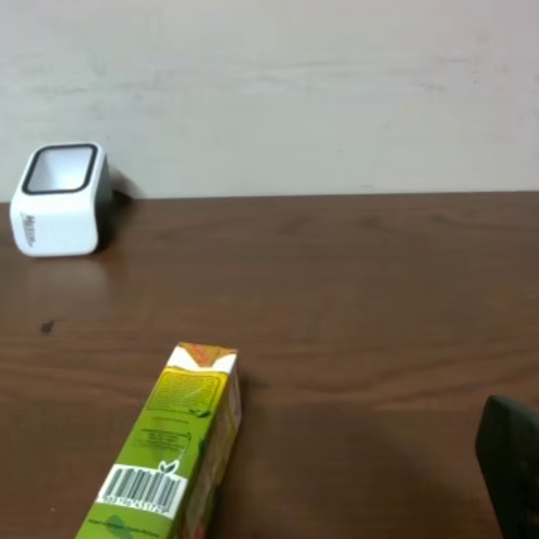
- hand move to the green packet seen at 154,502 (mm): 29 to the left / 99 down / 69 forward
